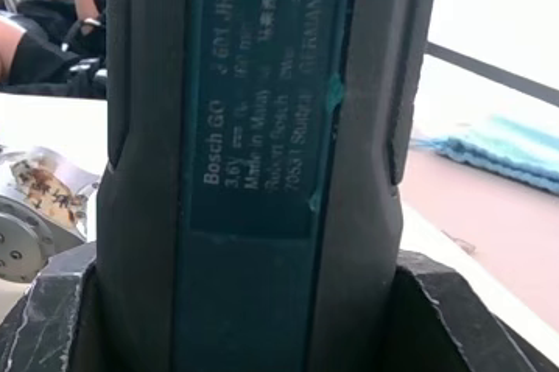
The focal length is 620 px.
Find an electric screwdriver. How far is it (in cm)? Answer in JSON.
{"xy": [273, 14], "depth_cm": 5.8}
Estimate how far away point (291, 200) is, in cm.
6.3
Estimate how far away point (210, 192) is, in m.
0.063
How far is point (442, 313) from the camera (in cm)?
6.7
